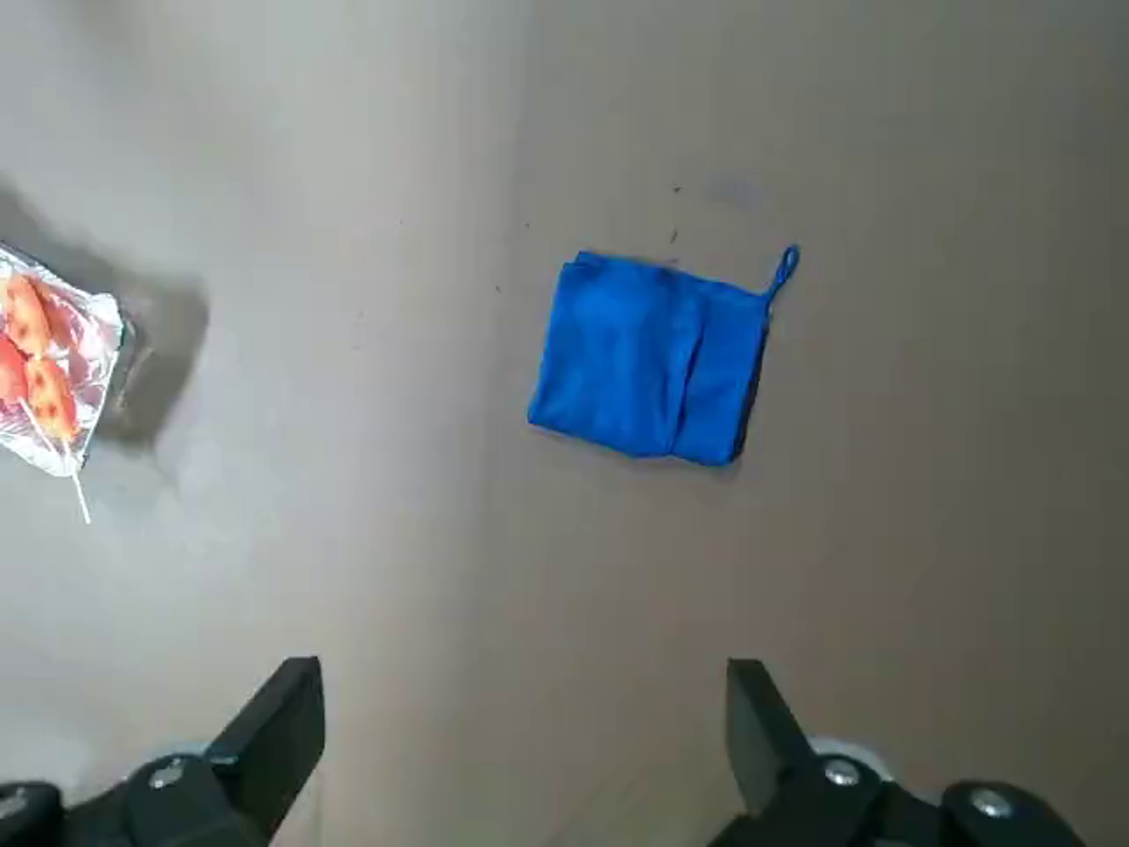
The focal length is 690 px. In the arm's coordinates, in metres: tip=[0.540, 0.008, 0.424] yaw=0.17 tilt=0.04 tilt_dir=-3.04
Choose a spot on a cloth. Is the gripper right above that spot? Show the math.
Cloth: pixel (653, 348)
Going straight down, the gripper lands at: (578, 437)
Gap right in the picture ≈ 0.061 m
Gap up in the picture ≈ 0.072 m
Picture right, in the arm's axes = (cos(yaw), sin(yaw)) = (cos(0.17), sin(0.17)) = (0.986, 0.169)
Picture up, in the arm's axes = (-sin(yaw), cos(yaw)) = (-0.169, 0.986)
Move = gap right × picture right + gap up × picture up = 0.061 × (0.986, 0.169) + 0.072 × (-0.169, 0.986) = (0.048, 0.081) m
Goal = tip + move = (0.540, 0.008) + (0.048, 0.081) = (0.588, 0.089) m
Distance to move = √(0.048² + 0.081²) = 0.094 m
Lined up (within 0.02 m)? 0.094 ≥ 0.02, so no
